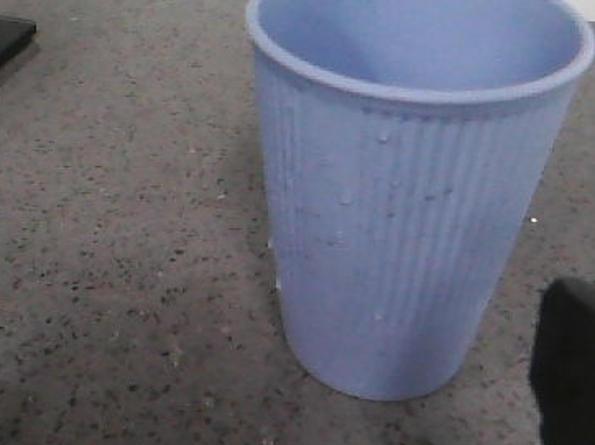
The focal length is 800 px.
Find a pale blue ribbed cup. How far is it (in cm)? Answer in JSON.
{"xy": [370, 50], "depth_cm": 23.8}
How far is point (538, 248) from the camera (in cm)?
28.9
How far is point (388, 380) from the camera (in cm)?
22.3
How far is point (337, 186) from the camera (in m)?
0.18
